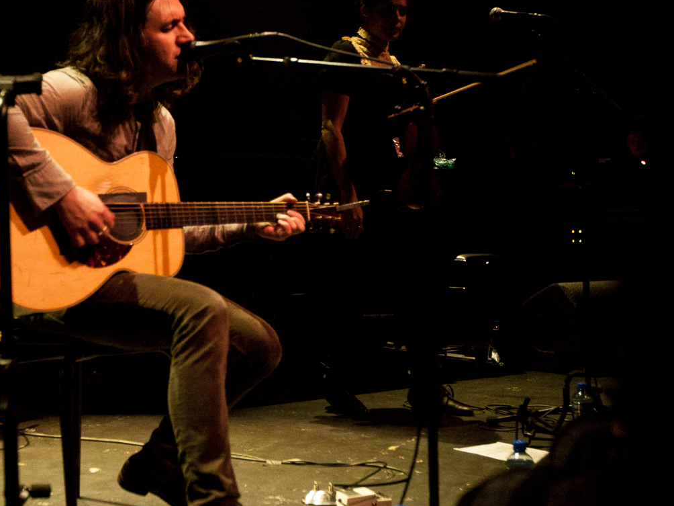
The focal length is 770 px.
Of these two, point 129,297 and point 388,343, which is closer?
point 129,297

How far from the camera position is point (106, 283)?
2.14 metres

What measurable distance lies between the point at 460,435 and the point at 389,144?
1.47 meters

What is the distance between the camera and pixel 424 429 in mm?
3857

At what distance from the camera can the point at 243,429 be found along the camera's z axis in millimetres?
3770

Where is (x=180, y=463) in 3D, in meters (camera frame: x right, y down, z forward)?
(-0.41, 0.55, 2.00)

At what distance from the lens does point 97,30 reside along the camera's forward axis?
2.43 m

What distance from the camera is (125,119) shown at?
7.95 feet

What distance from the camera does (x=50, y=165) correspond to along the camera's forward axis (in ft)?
6.70

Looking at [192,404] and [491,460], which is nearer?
[192,404]

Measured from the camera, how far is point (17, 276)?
6.69 feet

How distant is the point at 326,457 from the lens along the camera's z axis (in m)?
3.21

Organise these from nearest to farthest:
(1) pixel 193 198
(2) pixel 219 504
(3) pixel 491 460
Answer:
(2) pixel 219 504
(3) pixel 491 460
(1) pixel 193 198

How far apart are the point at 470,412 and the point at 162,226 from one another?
94.5 inches

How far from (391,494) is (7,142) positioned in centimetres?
173

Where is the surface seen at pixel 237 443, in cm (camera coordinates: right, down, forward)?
(-45, 86, 345)

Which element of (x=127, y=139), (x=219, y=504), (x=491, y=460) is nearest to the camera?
(x=219, y=504)

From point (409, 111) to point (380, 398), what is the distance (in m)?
2.54

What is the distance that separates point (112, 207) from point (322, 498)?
1.18 metres

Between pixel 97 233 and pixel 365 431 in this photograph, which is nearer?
pixel 97 233

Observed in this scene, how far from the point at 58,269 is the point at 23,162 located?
1.00 ft

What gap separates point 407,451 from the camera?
3.34m

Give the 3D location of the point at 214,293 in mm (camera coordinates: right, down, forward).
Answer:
(-341, 114, 2136)
